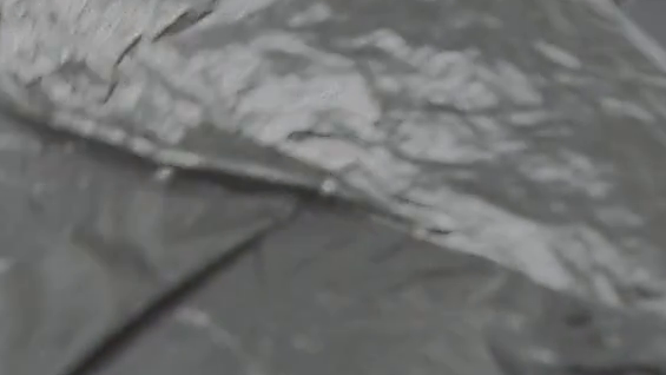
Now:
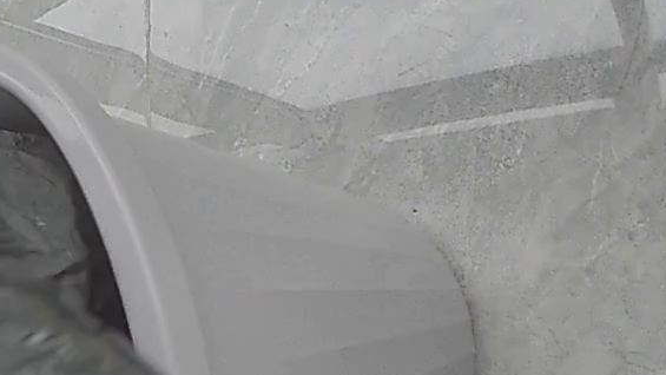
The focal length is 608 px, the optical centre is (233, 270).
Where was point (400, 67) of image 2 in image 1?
out of view
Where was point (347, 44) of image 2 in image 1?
out of view
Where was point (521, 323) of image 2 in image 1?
out of view
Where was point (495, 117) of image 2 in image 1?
out of view
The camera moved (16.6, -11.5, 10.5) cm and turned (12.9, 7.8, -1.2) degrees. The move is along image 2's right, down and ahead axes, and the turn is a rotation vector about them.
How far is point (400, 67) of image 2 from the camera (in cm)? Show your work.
In image 1: out of view, so can't triangulate
Depth by eye ≈ 33.2 cm
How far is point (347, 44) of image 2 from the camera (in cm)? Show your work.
In image 1: out of view, so can't triangulate
Depth by eye ≈ 35.4 cm
